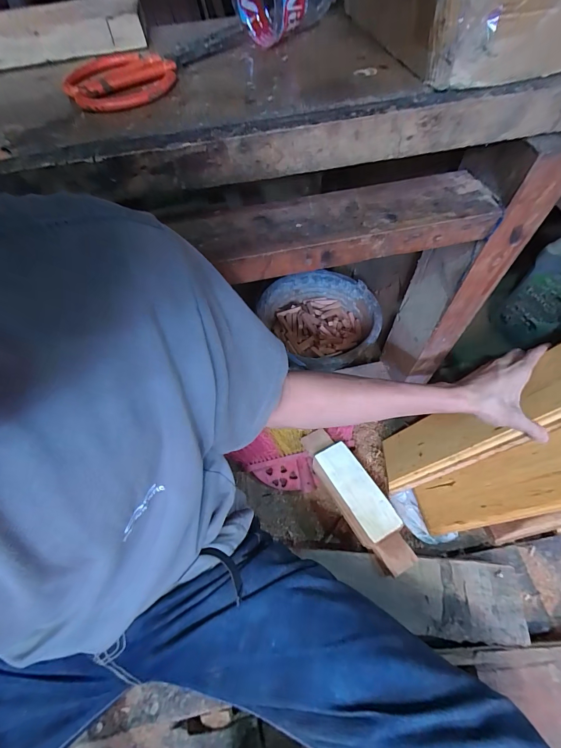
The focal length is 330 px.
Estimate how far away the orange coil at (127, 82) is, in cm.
32.0
